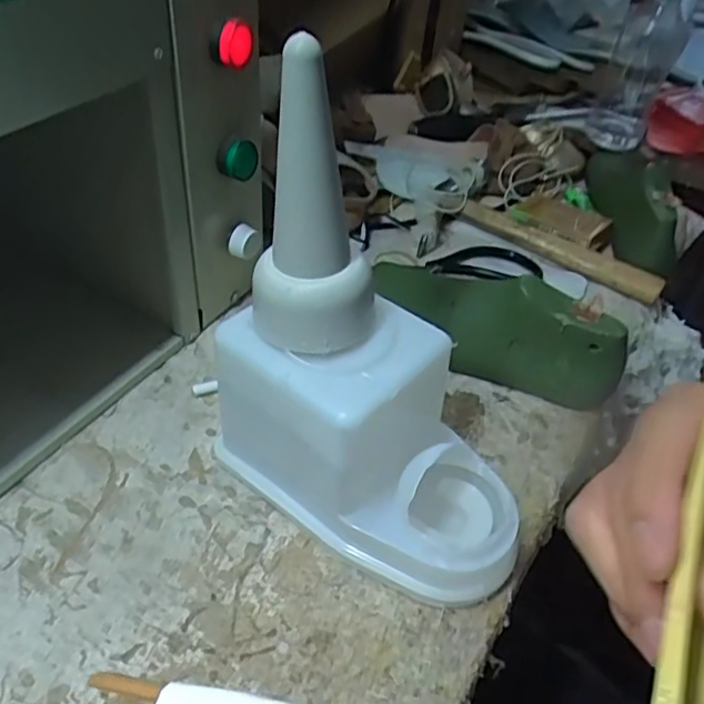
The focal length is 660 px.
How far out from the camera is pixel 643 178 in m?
0.675

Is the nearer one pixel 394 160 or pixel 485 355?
pixel 485 355

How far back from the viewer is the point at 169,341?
517mm

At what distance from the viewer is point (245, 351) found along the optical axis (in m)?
0.374

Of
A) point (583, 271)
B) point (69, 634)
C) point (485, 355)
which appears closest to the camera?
point (69, 634)

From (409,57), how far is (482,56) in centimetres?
13.0

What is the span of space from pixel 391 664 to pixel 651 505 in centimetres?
23.8

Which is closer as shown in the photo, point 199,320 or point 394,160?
point 199,320

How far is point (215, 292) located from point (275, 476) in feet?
0.605

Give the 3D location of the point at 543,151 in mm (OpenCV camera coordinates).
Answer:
(215, -225, 740)

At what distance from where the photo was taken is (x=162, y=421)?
1.557 feet

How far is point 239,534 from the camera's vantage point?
41.6 cm

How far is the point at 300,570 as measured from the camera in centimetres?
40.0

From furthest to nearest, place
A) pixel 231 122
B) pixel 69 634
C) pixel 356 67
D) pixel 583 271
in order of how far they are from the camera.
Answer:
pixel 356 67 → pixel 583 271 → pixel 231 122 → pixel 69 634

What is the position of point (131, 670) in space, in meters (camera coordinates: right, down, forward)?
(-0.118, 0.171, 0.355)

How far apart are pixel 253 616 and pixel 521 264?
1.320 ft

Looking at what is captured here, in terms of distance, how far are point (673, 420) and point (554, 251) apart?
458 millimetres

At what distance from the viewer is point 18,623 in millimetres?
368

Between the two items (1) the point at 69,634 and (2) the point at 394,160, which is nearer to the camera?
(1) the point at 69,634

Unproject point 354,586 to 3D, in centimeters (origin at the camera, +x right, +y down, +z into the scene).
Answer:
(0.2, 14.0, 39.5)

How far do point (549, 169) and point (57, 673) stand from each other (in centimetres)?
65.0

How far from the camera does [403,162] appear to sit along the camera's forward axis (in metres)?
0.703

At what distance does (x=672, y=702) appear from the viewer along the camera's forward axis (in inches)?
6.11
